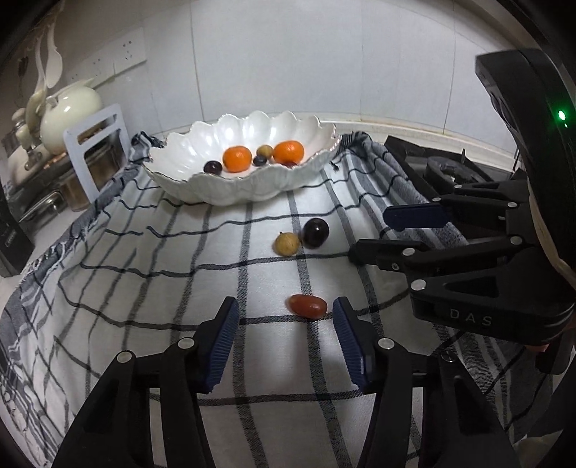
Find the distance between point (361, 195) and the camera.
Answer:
About 254 millimeters
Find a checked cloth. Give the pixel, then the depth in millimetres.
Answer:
(144, 288), 183 millimeters
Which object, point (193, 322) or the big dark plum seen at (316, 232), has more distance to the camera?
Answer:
The big dark plum seen at (316, 232)
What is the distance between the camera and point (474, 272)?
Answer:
About 66 millimeters
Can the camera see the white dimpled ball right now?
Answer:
Nope
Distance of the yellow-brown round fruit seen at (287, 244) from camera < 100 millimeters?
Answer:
Nope
